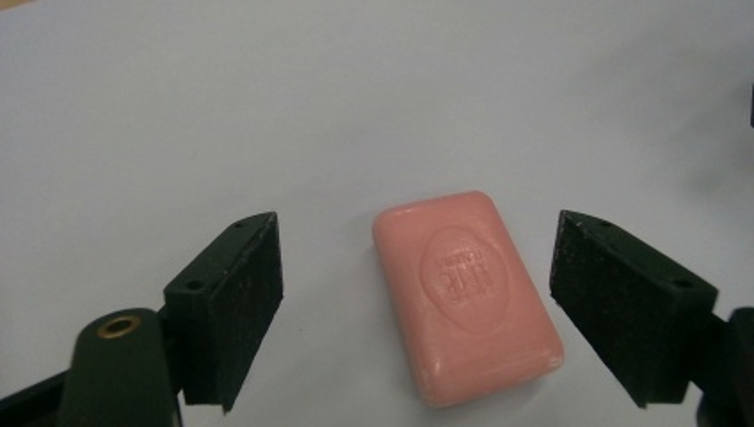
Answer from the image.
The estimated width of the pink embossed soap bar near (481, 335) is 5.1 cm.
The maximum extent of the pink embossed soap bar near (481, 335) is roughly 7.5 cm.
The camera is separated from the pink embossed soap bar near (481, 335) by 13.4 cm.
